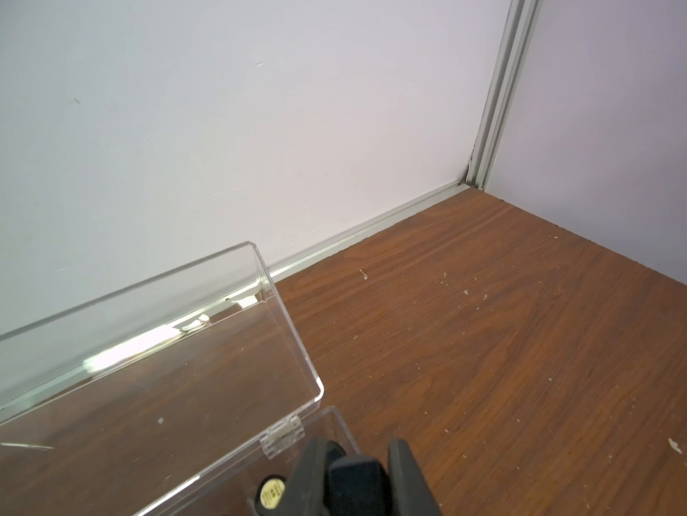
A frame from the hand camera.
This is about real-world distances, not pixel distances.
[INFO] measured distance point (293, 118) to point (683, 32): 41.1 cm
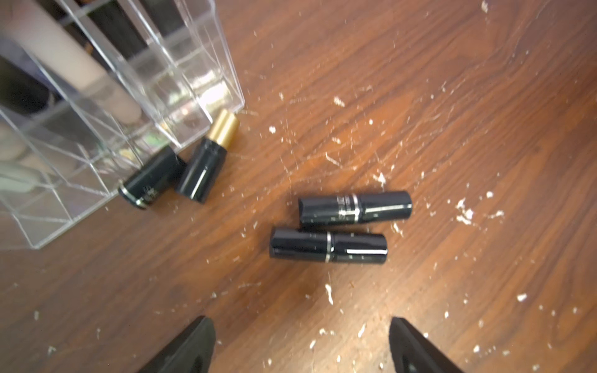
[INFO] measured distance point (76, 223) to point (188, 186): 8.7 cm
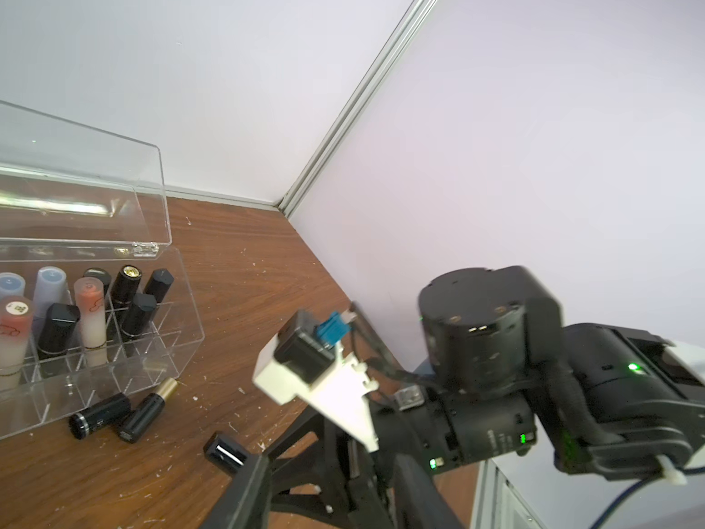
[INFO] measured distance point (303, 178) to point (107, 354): 58.9 cm
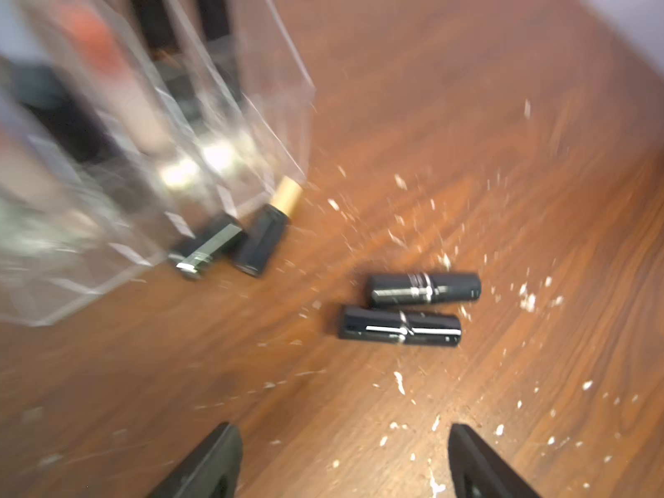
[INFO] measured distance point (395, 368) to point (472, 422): 5.9 cm
